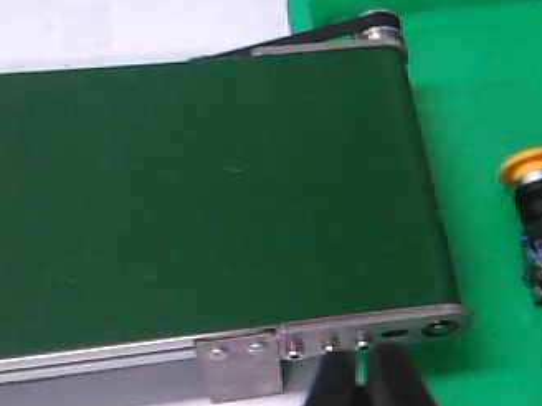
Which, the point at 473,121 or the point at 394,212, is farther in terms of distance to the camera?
the point at 473,121

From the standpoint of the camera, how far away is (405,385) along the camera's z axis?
0.097 m

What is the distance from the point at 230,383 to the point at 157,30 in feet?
0.810

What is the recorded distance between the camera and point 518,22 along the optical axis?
51.7cm

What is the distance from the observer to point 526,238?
40.2cm

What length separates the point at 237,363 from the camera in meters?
0.349

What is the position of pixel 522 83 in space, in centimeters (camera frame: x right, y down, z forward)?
(15.5, -7.4, 48.8)

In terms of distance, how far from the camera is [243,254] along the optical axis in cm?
35.0

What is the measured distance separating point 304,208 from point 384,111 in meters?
0.068

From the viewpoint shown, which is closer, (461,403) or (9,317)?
(9,317)

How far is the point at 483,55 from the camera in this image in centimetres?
50.1

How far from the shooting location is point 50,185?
0.373 m

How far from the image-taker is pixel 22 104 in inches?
15.68

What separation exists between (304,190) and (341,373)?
267mm

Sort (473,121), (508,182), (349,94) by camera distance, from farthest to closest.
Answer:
(473,121) → (508,182) → (349,94)

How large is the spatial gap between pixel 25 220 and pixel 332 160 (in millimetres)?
136

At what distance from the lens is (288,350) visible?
1.095 feet

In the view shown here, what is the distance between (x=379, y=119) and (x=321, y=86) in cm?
3.4

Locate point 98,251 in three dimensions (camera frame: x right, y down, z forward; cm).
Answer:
(-7.2, 2.0, 35.4)

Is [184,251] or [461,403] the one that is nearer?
[184,251]

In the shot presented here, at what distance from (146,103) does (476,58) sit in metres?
0.218

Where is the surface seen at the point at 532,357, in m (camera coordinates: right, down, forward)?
(0.127, 0.076, 0.388)

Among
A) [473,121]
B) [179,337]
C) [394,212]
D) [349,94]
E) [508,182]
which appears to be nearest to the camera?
[179,337]
